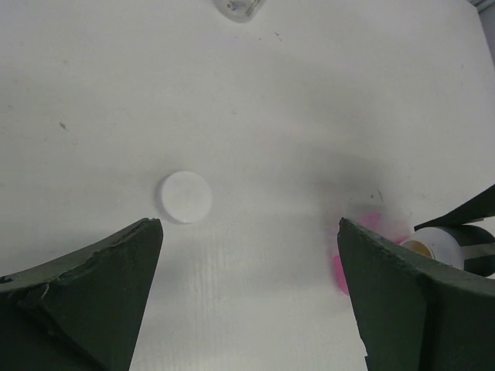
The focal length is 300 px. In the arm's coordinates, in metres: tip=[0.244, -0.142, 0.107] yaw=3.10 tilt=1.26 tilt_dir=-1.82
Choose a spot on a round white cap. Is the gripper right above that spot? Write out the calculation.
Round white cap: at (186, 192)
Spot straight below the gripper: (186, 245)
Gap right in the image ~ -0.006 m
Gap up in the image ~ 0.037 m
Image right, in the arm's axes = (cos(yaw), sin(yaw)) = (cos(3.10), sin(3.10)) = (-0.999, 0.042)
Image up, in the arm's axes = (-sin(yaw), cos(yaw)) = (-0.042, -0.999)
Move = gap right * image right + gap up * image up = -0.006 * (-0.999, 0.042) + 0.037 * (-0.042, -0.999) = (0.004, -0.037) m
Target = tip + move = (0.244, -0.142) + (0.004, -0.037) = (0.248, -0.179) m
Length of the move = sqrt(0.004**2 + (-0.037)**2) = 0.037 m
Lined up (within 0.02 m)? 0.037 >= 0.02, so no
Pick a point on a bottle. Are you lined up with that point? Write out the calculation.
Bottle: at (240, 11)
Spot straight below the gripper: (186, 245)
Gap right in the image ~ 0.029 m
Gap up in the image ~ 0.220 m
Image right, in the arm's axes = (cos(yaw), sin(yaw)) = (cos(3.10), sin(3.10)) = (-0.999, 0.042)
Image up, in the arm's axes = (-sin(yaw), cos(yaw)) = (-0.042, -0.999)
Move = gap right * image right + gap up * image up = 0.029 * (-0.999, 0.042) + 0.220 * (-0.042, -0.999) = (-0.038, -0.219) m
Target = tip + move = (0.244, -0.142) + (-0.038, -0.219) = (0.206, -0.361) m
Length of the move = sqrt((-0.038)**2 + (-0.219)**2) = 0.222 m
Lined up (within 0.02 m)? 0.222 >= 0.02, so no
